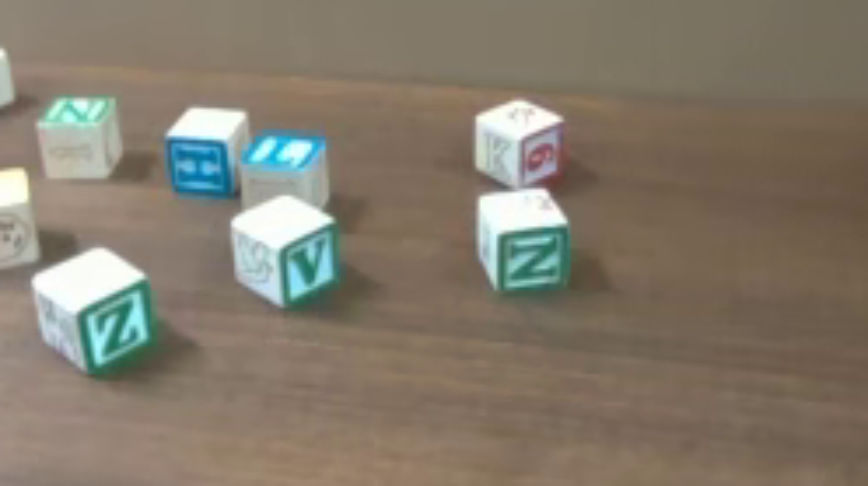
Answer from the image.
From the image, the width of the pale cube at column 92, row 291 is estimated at 4.2 centimeters.
